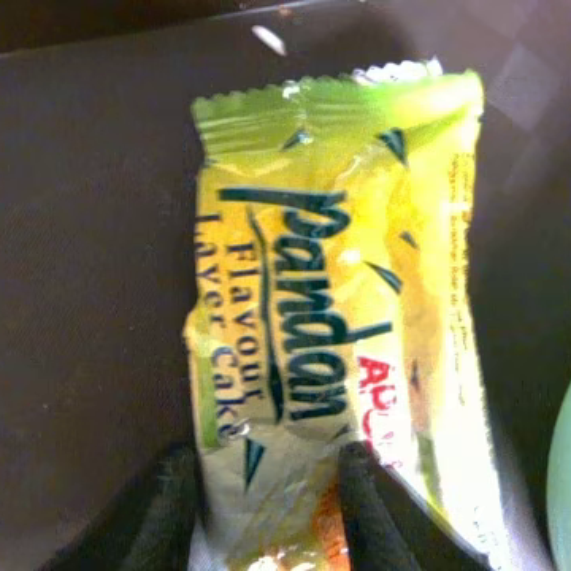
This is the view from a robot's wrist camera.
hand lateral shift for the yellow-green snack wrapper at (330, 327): 12 mm right.
